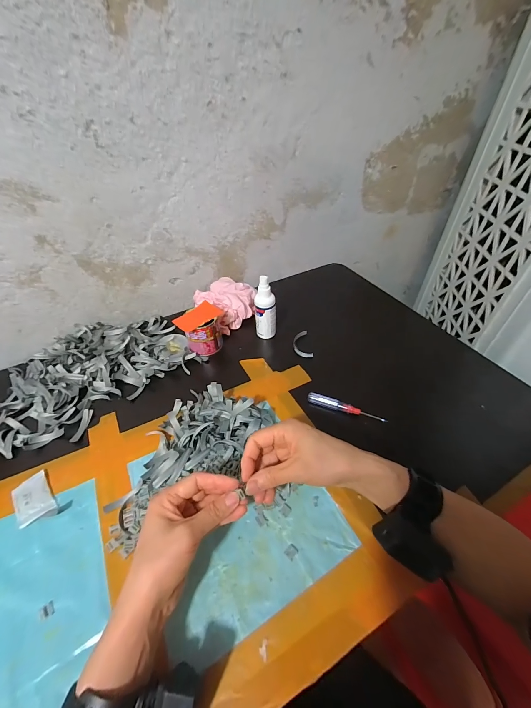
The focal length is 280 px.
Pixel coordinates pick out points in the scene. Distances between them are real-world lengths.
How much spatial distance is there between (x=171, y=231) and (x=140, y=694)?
23.36 inches

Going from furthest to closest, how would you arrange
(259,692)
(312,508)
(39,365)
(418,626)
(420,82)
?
(418,626) → (420,82) → (39,365) → (312,508) → (259,692)

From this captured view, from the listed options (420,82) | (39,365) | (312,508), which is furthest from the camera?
(420,82)

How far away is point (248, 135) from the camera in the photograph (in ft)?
1.641

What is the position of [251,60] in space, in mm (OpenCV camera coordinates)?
(-22, -456, 439)

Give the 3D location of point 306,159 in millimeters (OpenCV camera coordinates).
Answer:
(83, -393, 572)

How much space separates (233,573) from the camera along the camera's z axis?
30.7cm

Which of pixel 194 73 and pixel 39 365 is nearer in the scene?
pixel 194 73

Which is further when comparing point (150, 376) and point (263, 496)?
point (150, 376)

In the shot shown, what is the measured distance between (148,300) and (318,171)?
1.497 feet

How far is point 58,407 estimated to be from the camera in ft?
1.522

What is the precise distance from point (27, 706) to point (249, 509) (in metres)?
0.243

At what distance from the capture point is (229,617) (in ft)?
0.928

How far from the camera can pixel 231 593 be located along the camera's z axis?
0.296 meters

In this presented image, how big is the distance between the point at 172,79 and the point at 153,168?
118 mm

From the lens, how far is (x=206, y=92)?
43.6cm

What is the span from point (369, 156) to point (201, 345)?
573 mm

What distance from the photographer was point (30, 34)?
12.95 inches

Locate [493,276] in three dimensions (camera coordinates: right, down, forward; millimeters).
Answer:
(502, -170, 622)

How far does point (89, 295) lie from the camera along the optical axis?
539 millimetres

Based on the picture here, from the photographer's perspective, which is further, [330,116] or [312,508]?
[330,116]

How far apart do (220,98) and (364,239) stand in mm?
499

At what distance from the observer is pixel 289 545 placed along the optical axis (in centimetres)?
32.5
